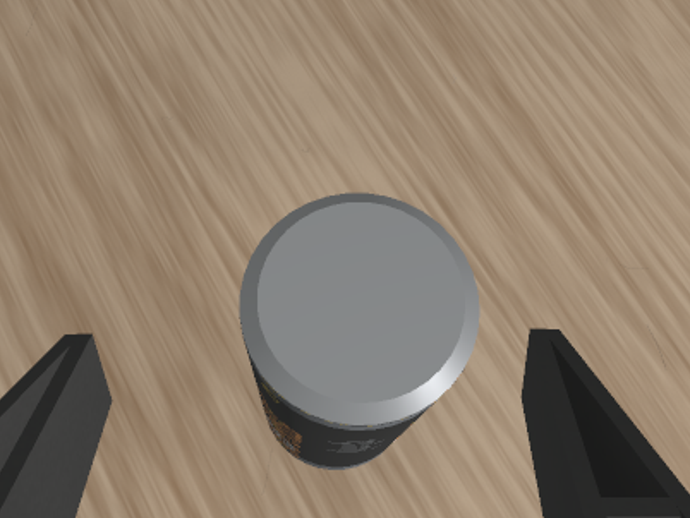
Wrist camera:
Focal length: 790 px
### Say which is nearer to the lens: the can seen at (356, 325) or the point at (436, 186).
the can seen at (356, 325)

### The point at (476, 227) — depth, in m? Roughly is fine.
approximately 0.32 meters

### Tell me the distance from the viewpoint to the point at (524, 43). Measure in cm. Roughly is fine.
approximately 35 centimeters

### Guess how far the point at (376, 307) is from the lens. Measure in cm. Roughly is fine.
approximately 17 centimeters

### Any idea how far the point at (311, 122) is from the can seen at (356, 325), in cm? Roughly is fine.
approximately 18 centimeters

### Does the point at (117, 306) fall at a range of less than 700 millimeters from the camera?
yes

